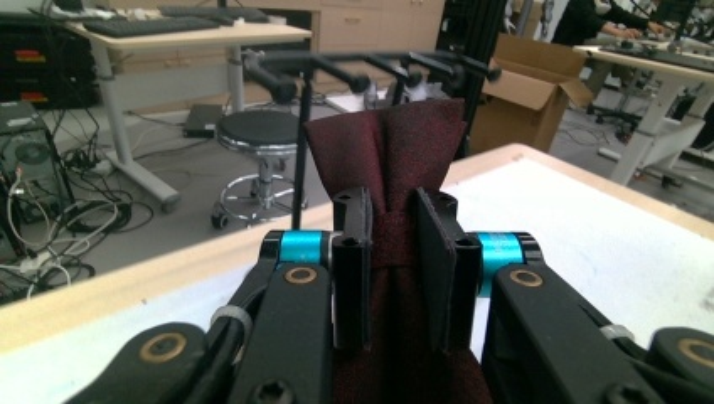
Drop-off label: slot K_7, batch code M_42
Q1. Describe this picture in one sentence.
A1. A black robotic gripper with blue accents pinches a dark red cloth over a white-topped table, with a stool, desks, cables and a cardboard box in the room behind.

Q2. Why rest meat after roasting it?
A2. Resting lets the juices settle so the meat stays moist when it is cut.

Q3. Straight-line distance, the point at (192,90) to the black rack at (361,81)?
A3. 5.7 feet

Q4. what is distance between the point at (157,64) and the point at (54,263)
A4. 4.0 feet

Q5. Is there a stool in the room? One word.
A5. Yes

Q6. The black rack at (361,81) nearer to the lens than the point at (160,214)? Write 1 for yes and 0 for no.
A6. 1

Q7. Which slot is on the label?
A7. The label gives slot K_7.

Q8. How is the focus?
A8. Fairly clear, slightly soft background

